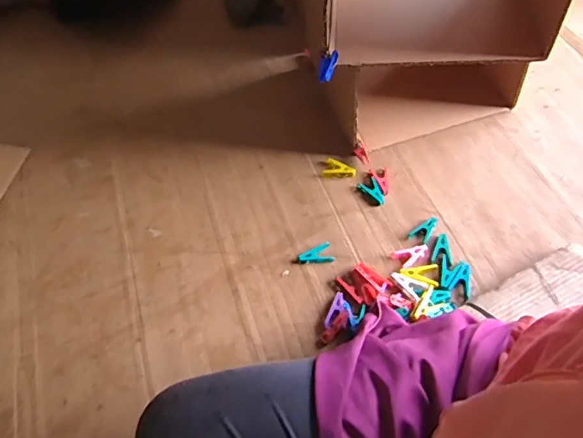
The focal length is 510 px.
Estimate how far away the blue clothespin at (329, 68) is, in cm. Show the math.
Endpoints: (334, 50), (322, 83)
True size ≈ 4.9 cm
Apparent size = √((334 - 322)² + (83 - 50)²) = 35 px
Depth = focal length × true size / apparent size = 510 × 4.9 / 35 = 71.4 cm
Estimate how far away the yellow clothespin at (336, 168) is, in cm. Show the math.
Endpoints: (322, 170), (356, 173)
True size ≈ 5.8 cm
Apparent size = √((356 - 322)² + (173 - 170)²) = 34 px
Depth = focal length × true size / apparent size = 510 × 5.8 / 34 = 87.0 cm
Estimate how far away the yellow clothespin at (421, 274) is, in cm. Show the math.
Endpoints: (399, 270), (437, 269)
True size ≈ 5.5 cm
Apparent size = √((437 - 399)² + (270 - 269)²) = 38 px
Depth = focal length × true size / apparent size = 510 × 5.5 / 38 = 73.8 cm
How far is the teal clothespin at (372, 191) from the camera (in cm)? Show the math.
Endpoints: (363, 182), (378, 206)
True size ≈ 4.5 cm
Apparent size = √((378 - 363)² + (206 - 182)²) = 28 px
Depth = focal length × true size / apparent size = 510 × 4.5 / 28 = 82.0 cm
